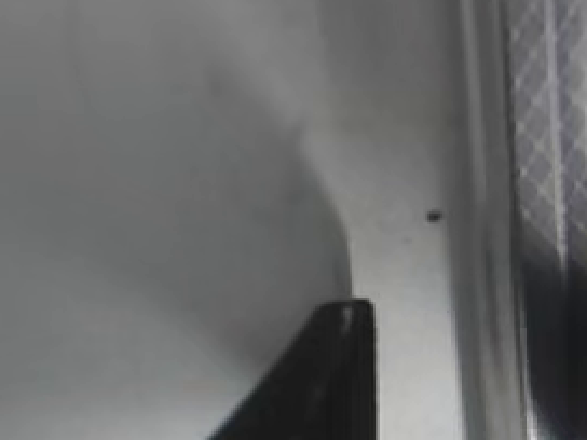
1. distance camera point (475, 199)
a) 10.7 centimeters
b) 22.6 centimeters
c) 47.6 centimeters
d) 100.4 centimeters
a
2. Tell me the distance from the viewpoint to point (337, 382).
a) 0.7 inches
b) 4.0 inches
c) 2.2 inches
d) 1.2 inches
b
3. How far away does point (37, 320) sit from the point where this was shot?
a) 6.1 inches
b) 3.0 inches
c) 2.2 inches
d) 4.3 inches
d
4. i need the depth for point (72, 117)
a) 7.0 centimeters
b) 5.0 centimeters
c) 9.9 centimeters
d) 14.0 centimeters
c
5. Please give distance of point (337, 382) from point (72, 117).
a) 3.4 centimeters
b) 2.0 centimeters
a
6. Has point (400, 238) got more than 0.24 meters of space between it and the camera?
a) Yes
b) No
b
